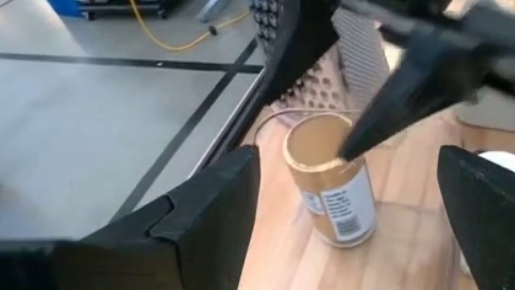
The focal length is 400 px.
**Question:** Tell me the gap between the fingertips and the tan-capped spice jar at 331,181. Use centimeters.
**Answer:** 17.8 centimeters

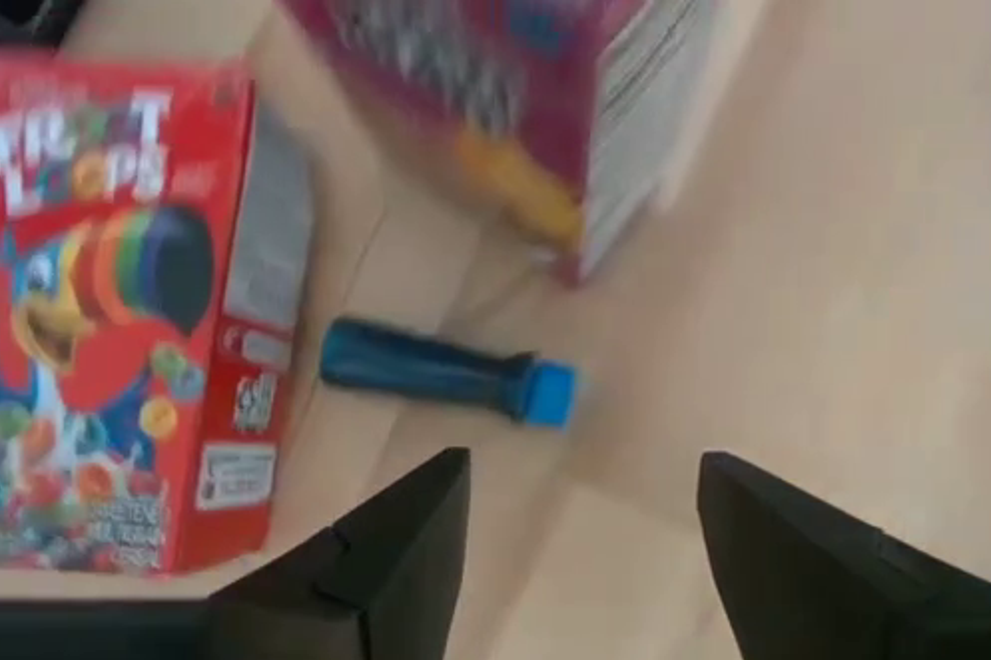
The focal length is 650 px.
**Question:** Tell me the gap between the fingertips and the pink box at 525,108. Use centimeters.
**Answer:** 6.1 centimeters

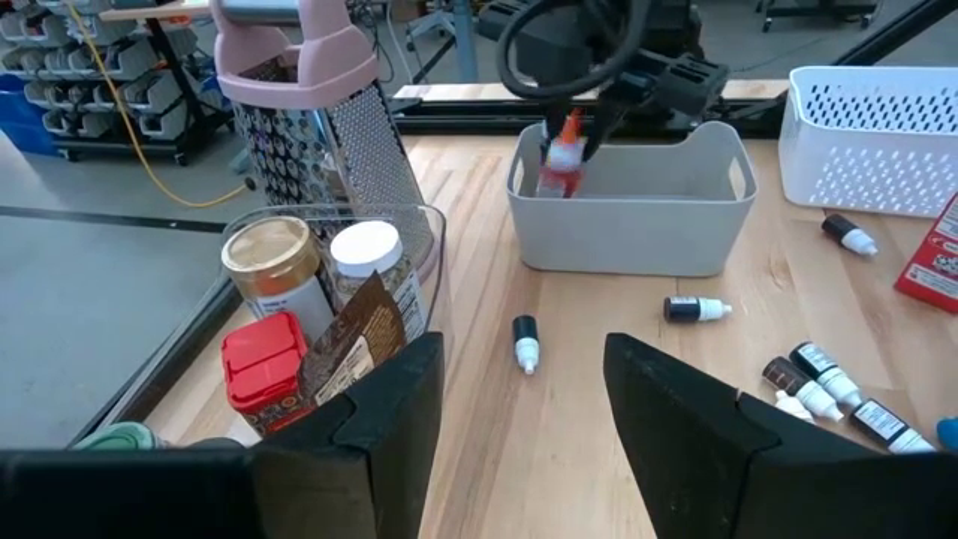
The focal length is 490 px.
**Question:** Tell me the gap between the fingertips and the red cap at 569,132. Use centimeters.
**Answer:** 29.1 centimeters

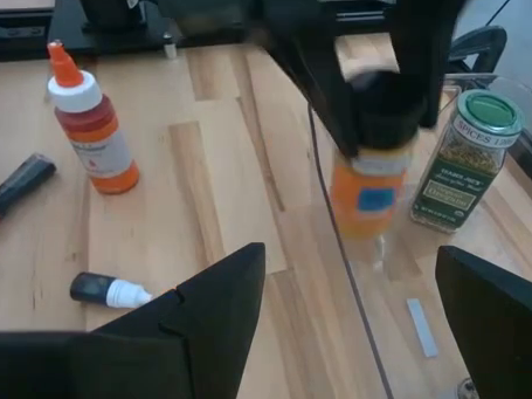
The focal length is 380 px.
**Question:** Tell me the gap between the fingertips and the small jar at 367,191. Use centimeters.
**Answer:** 10.5 centimeters

